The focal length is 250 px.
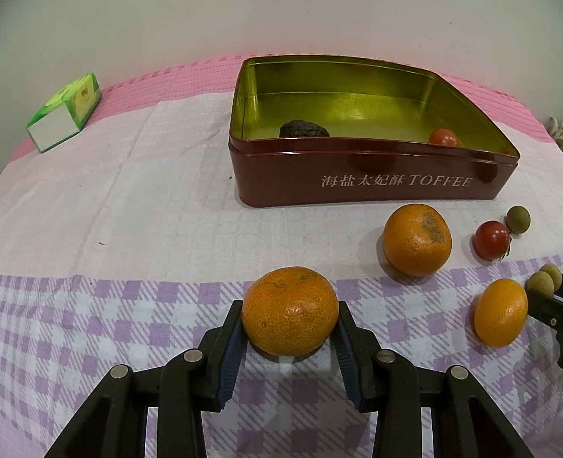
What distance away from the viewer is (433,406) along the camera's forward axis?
5.7cm

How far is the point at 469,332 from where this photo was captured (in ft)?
0.361

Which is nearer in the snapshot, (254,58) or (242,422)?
(242,422)

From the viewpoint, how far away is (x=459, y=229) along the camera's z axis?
152mm

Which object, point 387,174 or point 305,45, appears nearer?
point 387,174

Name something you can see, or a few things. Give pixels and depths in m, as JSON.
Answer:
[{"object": "round orange mandarin", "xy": [289, 310], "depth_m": 0.092}, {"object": "purple-and-white checked tablecloth", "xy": [80, 333], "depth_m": 0.113}]

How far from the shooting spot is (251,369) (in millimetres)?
108

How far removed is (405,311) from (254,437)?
0.102 metres

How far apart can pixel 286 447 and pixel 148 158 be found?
23.9 centimetres

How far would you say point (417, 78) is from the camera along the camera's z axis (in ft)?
0.790

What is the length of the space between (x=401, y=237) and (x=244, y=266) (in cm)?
8.7

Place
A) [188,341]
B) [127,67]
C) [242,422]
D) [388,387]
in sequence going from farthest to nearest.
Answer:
1. [127,67]
2. [188,341]
3. [242,422]
4. [388,387]

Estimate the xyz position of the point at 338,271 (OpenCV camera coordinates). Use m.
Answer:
(0.032, 0.023, 0.138)

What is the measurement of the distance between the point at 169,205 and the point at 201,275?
6.4 centimetres

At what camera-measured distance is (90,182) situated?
19.4 cm

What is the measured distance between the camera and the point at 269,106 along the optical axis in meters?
0.249

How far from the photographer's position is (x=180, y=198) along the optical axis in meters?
0.173

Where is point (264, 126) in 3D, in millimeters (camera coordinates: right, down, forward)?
(-16, -95, 223)
